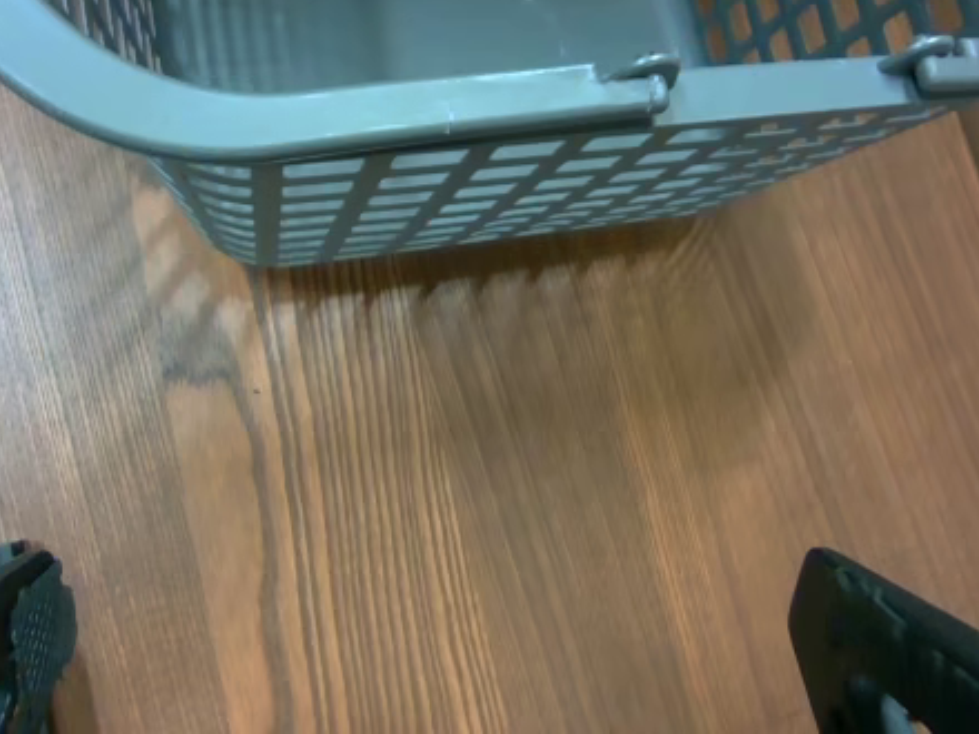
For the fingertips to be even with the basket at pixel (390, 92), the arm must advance 0.110 m.
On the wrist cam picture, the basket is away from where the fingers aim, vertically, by 0.048 m up.
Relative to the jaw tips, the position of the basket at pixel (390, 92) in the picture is higher.
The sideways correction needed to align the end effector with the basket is 0.010 m left.
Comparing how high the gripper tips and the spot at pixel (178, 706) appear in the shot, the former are higher.
